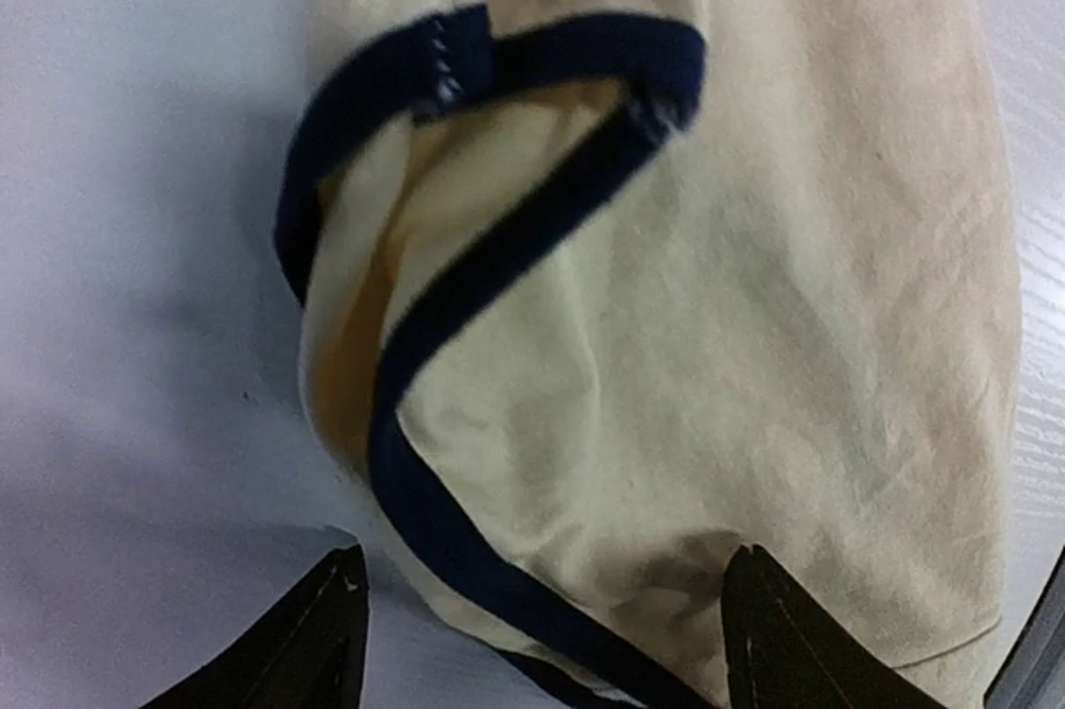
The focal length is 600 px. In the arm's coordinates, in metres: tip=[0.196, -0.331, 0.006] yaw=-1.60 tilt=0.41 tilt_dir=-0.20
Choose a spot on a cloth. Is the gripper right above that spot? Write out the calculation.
Cloth: pixel (644, 240)
Spot straight below the gripper: (545, 585)
Gap right in the image ≈ 0.015 m
Gap up in the image ≈ 0.057 m
Image right, in the arm's axes = (cos(yaw), sin(yaw)) = (cos(-1.60), sin(-1.60)) = (-0.029, -1.000)
Image up, in the arm's axes = (-sin(yaw), cos(yaw)) = (1.000, -0.029)
Move = gap right · image right + gap up · image up = 0.015 · (-0.029, -1.000) + 0.057 · (1.000, -0.029) = (0.057, -0.017) m
Target = tip + move = (0.196, -0.331) + (0.057, -0.017) = (0.253, -0.348) m
Length of the move = √(0.057² + (-0.017)²) = 0.059 m
Lined up (within 0.02 m)? 0.059 ≥ 0.02, so no
